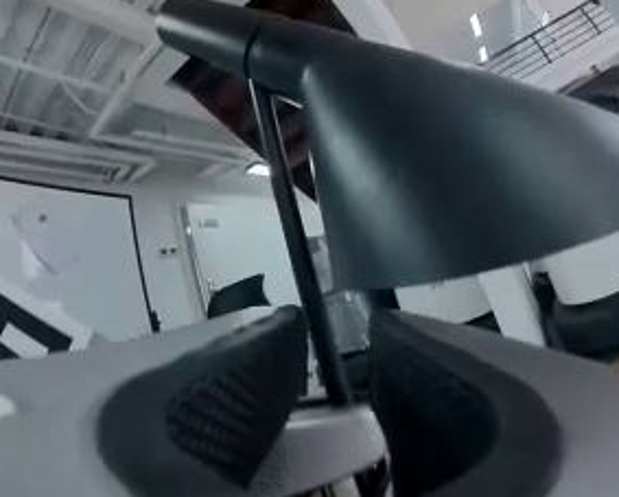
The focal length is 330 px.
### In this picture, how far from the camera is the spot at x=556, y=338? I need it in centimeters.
About 134.7 centimeters.

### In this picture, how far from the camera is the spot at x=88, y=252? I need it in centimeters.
About 132.4 centimeters.

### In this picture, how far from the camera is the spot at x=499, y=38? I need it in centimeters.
About 548.7 centimeters.

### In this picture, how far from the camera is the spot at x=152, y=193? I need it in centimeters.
About 337.1 centimeters.

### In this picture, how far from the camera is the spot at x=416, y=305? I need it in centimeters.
About 187.0 centimeters.

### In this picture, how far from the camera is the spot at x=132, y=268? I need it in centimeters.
About 149.5 centimeters.

